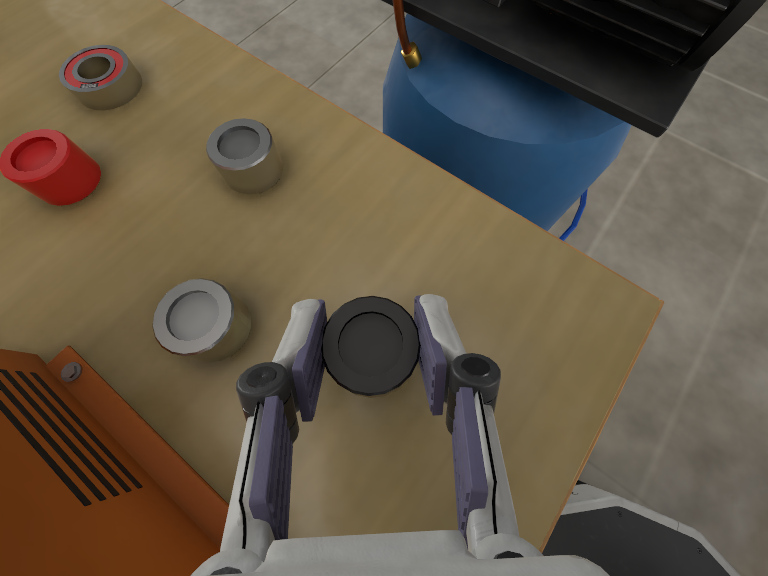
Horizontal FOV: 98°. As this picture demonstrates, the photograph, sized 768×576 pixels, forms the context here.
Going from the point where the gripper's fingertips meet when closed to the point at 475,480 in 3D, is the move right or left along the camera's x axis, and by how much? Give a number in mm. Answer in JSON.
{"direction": "right", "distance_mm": 25}

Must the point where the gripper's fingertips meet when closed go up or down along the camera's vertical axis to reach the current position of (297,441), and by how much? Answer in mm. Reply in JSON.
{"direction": "down", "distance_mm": 56}

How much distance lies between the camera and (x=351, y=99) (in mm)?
1290

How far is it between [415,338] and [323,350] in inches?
1.44

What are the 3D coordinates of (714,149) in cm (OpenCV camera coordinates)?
(121.5, -50.9, 121.7)

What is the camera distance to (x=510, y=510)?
0.07 meters

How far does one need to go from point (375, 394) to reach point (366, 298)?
0.125ft

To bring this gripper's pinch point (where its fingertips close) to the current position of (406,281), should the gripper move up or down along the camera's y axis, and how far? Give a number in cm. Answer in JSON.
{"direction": "up", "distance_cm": 2.5}

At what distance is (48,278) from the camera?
19.6 centimetres

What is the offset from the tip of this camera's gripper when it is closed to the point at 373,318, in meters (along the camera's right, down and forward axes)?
(0.001, -0.008, 0.003)

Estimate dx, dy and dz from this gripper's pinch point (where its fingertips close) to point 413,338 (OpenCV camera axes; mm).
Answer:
(17, -1, -3)

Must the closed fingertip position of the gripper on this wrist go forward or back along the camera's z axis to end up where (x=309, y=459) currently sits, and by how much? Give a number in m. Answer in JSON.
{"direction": "forward", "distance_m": 0.030}

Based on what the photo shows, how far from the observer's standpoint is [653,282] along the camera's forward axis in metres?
1.04

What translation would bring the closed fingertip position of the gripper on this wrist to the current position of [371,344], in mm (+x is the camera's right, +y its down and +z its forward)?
(0, 2, -1)

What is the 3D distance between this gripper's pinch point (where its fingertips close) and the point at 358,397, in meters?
0.06

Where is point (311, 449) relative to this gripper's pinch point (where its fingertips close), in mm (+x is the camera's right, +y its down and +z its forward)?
(-31, 60, 31)

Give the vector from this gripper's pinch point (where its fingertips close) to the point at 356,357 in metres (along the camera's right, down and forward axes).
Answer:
(-0.006, 0.007, -0.003)

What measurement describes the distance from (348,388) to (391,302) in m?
0.04

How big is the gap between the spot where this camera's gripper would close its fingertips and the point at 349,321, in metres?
0.01

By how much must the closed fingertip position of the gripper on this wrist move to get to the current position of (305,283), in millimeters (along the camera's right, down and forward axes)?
(-41, -24, 62)
